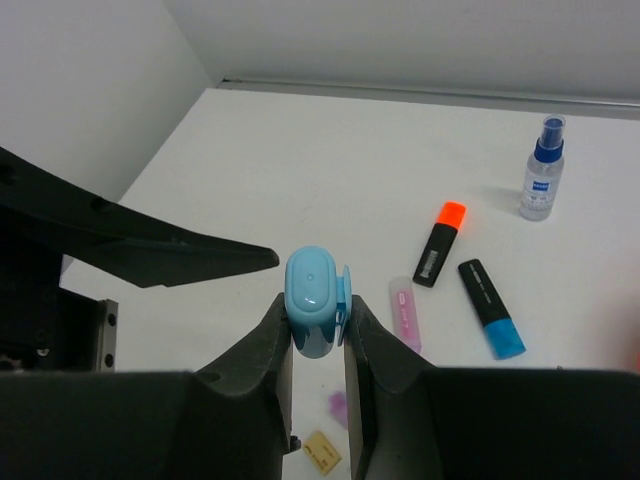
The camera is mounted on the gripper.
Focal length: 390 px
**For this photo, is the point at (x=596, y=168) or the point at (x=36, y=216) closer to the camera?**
the point at (x=36, y=216)

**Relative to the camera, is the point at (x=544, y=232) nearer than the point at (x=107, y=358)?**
nope

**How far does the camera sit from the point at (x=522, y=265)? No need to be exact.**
~41cm

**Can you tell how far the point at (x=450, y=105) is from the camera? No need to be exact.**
~57cm

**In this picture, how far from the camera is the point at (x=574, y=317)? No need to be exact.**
~37cm

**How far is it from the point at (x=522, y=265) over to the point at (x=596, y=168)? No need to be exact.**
~15cm

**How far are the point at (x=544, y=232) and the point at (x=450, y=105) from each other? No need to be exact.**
~24cm

